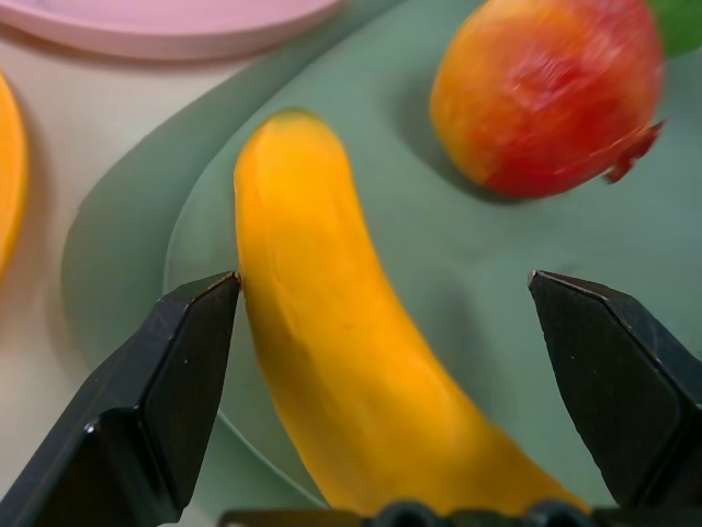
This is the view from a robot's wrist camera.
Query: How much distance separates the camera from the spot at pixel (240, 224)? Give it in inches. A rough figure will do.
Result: ~4 inches
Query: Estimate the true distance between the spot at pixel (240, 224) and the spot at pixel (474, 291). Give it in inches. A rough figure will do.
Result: ~3 inches
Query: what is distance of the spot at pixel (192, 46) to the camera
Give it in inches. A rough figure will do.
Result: ~6 inches
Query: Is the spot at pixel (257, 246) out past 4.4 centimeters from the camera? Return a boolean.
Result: true
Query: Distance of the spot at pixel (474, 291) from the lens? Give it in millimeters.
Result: ~135 millimeters
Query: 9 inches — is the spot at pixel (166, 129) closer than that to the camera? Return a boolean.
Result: true
